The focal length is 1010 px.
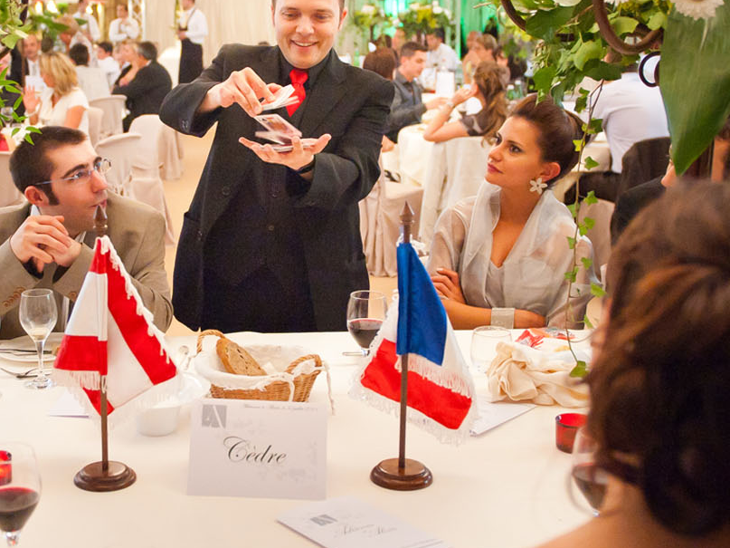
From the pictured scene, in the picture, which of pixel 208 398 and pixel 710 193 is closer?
pixel 710 193

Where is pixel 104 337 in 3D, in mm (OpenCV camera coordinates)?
(-406, 99, 1552)

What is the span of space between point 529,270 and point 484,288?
14 centimetres

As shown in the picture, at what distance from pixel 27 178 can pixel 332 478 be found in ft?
4.72

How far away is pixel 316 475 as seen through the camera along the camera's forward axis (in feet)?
4.96

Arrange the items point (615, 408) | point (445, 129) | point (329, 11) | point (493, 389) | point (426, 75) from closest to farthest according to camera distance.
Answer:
1. point (615, 408)
2. point (493, 389)
3. point (329, 11)
4. point (445, 129)
5. point (426, 75)

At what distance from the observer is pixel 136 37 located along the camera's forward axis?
11.3 m

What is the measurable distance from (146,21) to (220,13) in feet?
4.56

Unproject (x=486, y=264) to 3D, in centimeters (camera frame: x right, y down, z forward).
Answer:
(33, -3, 285)

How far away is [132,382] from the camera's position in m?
1.57

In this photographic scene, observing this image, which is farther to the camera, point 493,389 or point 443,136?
point 443,136

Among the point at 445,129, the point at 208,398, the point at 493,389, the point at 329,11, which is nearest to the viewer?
the point at 208,398

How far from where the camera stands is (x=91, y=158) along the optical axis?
8.70 feet

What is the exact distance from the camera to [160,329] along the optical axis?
243cm

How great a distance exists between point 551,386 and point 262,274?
3.24 feet

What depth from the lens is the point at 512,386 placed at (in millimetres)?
1959

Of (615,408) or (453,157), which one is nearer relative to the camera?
(615,408)

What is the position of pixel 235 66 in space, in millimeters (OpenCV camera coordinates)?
(-349, -558, 2698)

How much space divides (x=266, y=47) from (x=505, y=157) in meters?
0.73

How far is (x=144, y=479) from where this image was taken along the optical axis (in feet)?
5.11

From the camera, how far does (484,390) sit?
202 centimetres

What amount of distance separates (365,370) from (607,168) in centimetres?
420

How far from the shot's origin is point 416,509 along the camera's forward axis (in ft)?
4.90
